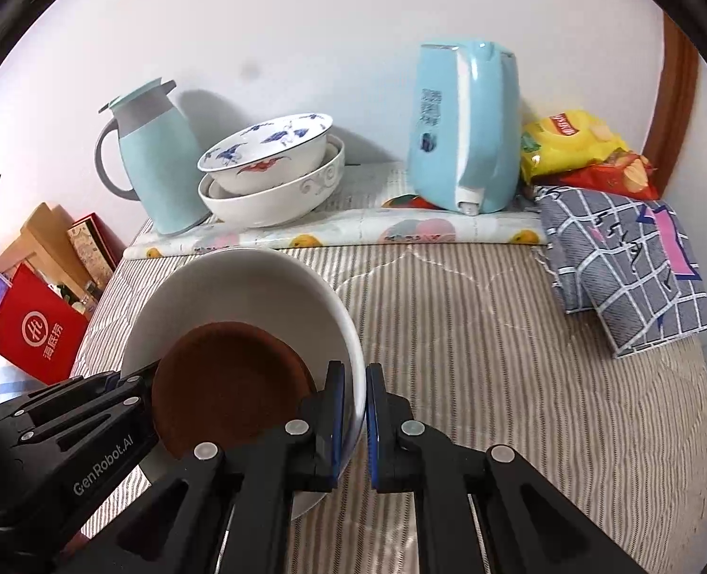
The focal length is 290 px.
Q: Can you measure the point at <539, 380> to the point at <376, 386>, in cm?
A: 19.0cm.
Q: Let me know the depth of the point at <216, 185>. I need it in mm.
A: 339mm.
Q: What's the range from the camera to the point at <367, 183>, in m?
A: 0.395m.
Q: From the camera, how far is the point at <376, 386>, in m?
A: 0.094m.
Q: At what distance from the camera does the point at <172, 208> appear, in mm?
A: 359mm.
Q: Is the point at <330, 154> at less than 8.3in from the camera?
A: Nope.
